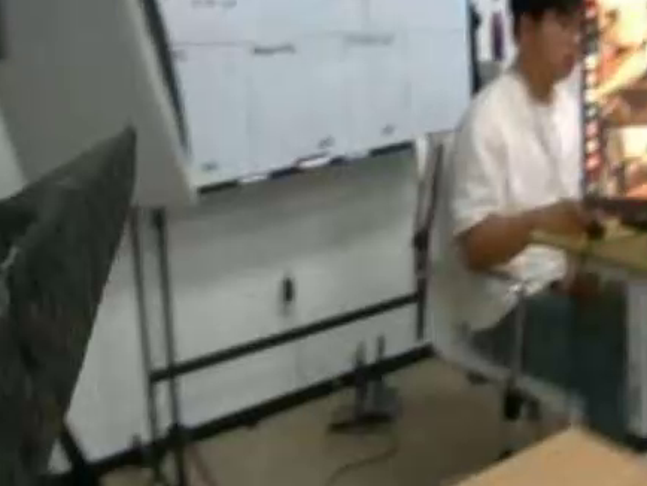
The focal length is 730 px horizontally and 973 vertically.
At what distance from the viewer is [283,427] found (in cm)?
317.6

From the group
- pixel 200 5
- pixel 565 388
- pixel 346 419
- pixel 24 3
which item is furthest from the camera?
pixel 346 419

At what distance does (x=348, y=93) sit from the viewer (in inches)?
120.39

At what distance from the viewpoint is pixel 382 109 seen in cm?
315.9

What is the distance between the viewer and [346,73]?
304.8cm

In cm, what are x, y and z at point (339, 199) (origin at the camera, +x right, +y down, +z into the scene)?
(7.8, -15.3, 327.5)

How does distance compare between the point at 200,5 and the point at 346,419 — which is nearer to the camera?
the point at 200,5

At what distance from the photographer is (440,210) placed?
2207 millimetres

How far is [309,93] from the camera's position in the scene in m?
2.97

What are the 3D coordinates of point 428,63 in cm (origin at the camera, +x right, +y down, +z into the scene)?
(48.5, -61.5, 324.6)

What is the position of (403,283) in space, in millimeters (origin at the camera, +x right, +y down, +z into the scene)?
(393, 145, 3501)

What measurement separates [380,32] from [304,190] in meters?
0.61

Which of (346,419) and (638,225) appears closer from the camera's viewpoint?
(638,225)

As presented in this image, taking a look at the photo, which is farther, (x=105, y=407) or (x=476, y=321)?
(x=105, y=407)

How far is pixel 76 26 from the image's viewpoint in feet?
5.11

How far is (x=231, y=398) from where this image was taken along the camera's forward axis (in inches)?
122.94

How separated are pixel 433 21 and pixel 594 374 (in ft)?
5.55

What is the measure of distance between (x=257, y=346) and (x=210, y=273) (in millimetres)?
300

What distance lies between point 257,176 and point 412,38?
0.88 metres

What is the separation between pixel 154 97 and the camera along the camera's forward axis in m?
1.58

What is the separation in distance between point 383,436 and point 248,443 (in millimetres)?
564

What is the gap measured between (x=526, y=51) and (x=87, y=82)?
125.7 centimetres

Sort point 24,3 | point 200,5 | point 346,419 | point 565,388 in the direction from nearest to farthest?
point 24,3 → point 565,388 → point 200,5 → point 346,419
